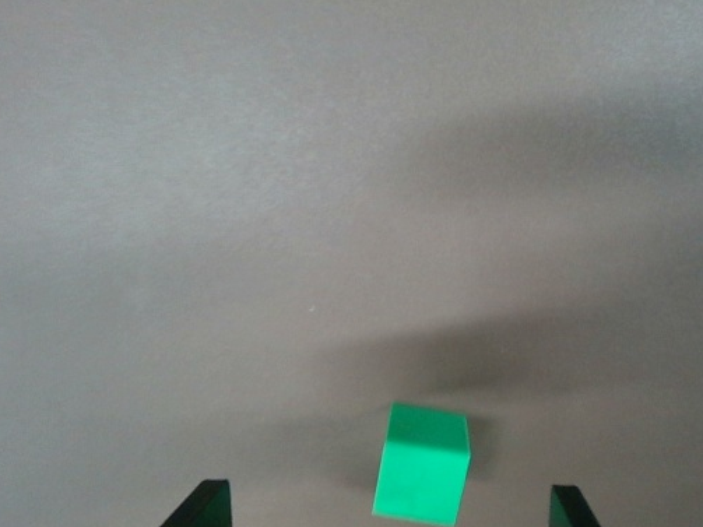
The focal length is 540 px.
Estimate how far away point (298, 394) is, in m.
0.253
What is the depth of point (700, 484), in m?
0.260
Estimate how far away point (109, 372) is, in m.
0.252
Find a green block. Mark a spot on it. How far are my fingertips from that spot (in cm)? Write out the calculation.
Where the fingertips would meet: pixel (391, 518), depth ~ 16.4 cm
Green block: pixel (425, 461), depth ~ 22.2 cm
Ahead = object depth - fingertip depth = 22.2 - 16.4 = 5.8 cm
Right of the fingertips ~ 1.1 cm
Down from the fingertips ~ -0.1 cm
Straight-line distance = sqrt(ahead**2 + right**2 + down**2) = sqrt(5.8**2 + 1.1**2 + (-0.1)**2) = 5.9 cm
